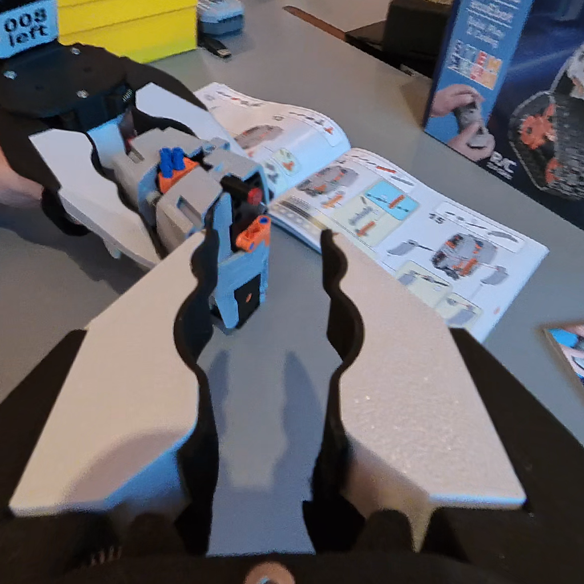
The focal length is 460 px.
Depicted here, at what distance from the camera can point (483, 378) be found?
84mm

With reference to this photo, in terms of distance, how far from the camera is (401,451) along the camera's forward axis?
0.071 m

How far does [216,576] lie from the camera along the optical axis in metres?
0.053

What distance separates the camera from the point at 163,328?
0.305 feet

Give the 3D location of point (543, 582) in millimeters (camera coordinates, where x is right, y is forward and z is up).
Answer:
(30, 57, -34)

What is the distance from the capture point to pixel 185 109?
25.3cm

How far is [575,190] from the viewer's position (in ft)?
1.158

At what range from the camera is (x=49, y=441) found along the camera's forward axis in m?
0.071

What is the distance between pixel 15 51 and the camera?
244 mm

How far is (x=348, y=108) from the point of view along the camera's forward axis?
46.9cm
